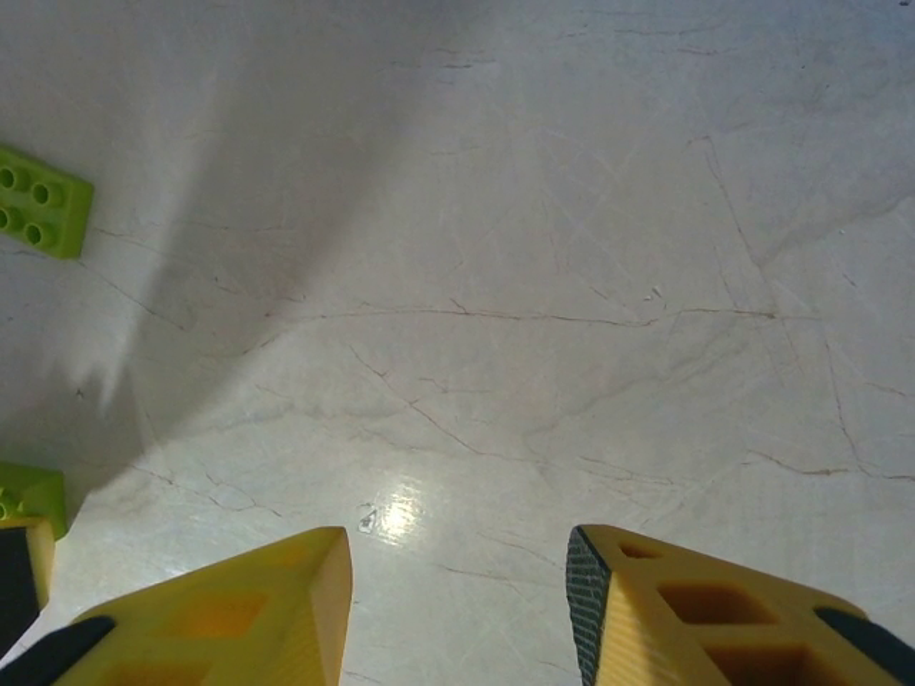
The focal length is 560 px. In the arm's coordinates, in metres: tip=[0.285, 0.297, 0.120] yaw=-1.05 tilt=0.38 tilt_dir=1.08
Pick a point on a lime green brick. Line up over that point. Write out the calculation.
Lime green brick: pixel (46, 203)
Where the gripper would land: (521, 403)
Gap right in the image ≈ -0.176 m
Gap up in the image ≈ 0.073 m
Image right, in the arm's axes = (cos(yaw), sin(yaw)) = (cos(-1.05), sin(-1.05)) = (0.498, -0.867)
Image up, in the arm's axes = (-sin(yaw), cos(yaw)) = (0.867, 0.498)
Move = gap right × image right + gap up × image up = -0.176 × (0.498, -0.867) + 0.073 × (0.867, 0.498) = (-0.024, 0.189) m
New position = tip + move = (0.285, 0.297) + (-0.024, 0.189) = (0.261, 0.486) m
Distance to move = √((-0.024)² + 0.189²) = 0.191 m
Lined up before the move (within 0.02 m)? 0.191 ≥ 0.02, so no
